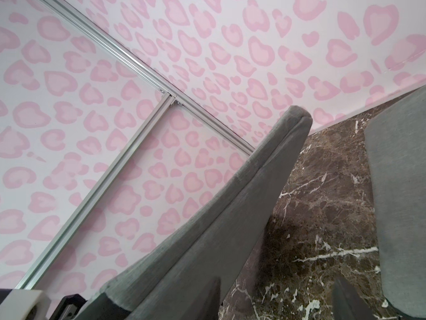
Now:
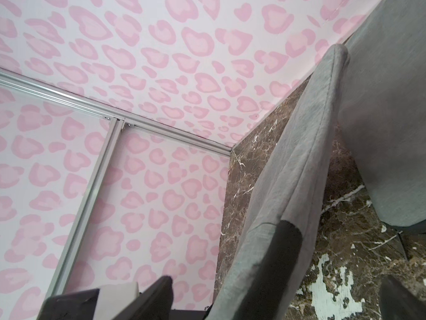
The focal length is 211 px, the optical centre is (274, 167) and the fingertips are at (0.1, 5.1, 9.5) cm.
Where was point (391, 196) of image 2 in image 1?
[403, 276]
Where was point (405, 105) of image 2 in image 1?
out of view
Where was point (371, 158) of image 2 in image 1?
[393, 226]
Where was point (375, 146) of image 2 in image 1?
[401, 216]
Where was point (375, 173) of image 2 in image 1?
[393, 244]
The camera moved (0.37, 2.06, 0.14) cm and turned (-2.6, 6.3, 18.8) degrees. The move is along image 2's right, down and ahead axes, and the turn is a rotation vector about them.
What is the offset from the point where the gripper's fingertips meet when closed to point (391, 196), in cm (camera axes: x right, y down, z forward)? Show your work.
Match in image 1: (403, 276)
Lens distortion: small, but non-square pixels can throw off triangulation
Depth ≈ 23.8 cm
Right of the camera ≈ 13.2 cm
Down from the camera ≈ 3.1 cm
Offset = (right, down, depth) - fingertips = (13.2, 3.1, 23.8) - (0.1, 5.1, 9.5) = (13.1, -2.0, 14.3) cm
If I closed now, would that point be between the fingertips? no
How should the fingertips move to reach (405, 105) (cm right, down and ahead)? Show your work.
Match in image 1: out of view, so can't triangulate
Depth ≈ 26.0 cm
Right of the camera ≈ 16.2 cm
Down from the camera ≈ -7.1 cm
Offset = (right, down, depth) - fingertips = (16.2, -7.1, 26.0) - (0.1, 5.1, 9.5) = (16.1, -12.2, 16.5) cm
If I closed now, would that point be between the fingertips? no
